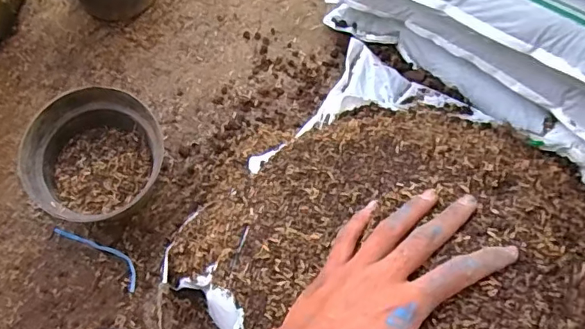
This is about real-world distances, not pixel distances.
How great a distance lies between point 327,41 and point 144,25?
25.5 centimetres

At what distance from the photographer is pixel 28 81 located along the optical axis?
2.075 ft

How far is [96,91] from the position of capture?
53.5cm

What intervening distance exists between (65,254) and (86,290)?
0.050 meters

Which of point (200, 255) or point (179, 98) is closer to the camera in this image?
point (200, 255)

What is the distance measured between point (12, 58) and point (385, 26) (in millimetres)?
502

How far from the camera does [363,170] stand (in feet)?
1.546

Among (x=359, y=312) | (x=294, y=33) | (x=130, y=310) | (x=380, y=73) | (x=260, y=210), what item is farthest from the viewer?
(x=294, y=33)

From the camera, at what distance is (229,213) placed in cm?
52.8

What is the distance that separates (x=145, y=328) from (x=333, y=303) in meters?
0.275

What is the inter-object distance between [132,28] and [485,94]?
464 millimetres

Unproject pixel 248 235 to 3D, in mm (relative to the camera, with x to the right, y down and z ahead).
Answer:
(-44, 67, 482)

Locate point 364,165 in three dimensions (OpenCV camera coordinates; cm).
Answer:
(6.3, 0.0, 47.8)

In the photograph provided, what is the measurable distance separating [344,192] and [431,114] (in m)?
0.193

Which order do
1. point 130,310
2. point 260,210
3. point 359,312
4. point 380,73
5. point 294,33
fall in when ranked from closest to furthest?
point 359,312 → point 260,210 → point 130,310 → point 380,73 → point 294,33

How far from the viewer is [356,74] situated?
0.625m

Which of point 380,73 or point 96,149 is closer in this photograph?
point 96,149

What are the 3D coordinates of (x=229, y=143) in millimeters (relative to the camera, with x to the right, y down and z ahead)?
(-81, -26, 633)

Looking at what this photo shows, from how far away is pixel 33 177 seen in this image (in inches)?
19.60

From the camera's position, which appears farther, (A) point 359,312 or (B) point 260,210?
(B) point 260,210

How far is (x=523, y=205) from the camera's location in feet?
1.442

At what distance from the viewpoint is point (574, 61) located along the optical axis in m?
0.517

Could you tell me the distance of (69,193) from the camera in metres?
0.517
